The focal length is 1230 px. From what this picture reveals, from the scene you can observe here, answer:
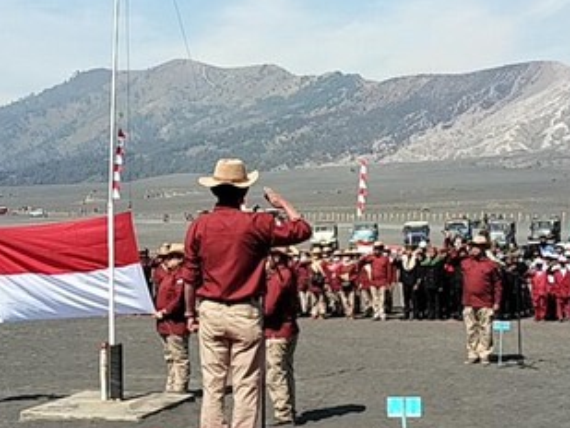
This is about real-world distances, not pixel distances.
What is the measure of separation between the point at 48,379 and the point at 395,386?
542 centimetres

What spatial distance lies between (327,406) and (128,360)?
6.69 metres

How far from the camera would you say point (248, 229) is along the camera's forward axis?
9.04 m

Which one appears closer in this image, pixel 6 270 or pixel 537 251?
pixel 6 270

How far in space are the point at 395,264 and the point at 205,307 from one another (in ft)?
72.5

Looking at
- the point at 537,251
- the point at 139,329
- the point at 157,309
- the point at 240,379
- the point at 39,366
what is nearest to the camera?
the point at 240,379

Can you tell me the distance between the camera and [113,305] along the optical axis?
15350 millimetres

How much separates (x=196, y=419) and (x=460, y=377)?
195 inches

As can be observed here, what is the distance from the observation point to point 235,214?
29.9 ft

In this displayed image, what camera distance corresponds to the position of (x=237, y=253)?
29.4 ft

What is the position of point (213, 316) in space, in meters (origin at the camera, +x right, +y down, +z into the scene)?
(-0.53, 0.75, 9.02)

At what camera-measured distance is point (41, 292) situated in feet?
59.0

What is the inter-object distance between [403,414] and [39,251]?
345 inches

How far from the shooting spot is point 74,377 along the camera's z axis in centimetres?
1892

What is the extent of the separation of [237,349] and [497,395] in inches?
299

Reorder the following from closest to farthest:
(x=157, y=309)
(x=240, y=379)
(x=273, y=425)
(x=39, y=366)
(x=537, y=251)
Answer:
(x=240, y=379)
(x=273, y=425)
(x=157, y=309)
(x=39, y=366)
(x=537, y=251)

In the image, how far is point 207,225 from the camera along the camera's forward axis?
29.9ft

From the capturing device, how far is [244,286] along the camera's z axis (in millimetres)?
8948

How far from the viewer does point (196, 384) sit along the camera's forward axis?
17601mm

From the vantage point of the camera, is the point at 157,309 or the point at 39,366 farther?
the point at 39,366

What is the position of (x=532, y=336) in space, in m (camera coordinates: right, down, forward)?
(4.81, 2.39, 23.75)

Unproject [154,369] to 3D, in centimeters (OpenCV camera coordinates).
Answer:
(-213, 253, 1984)
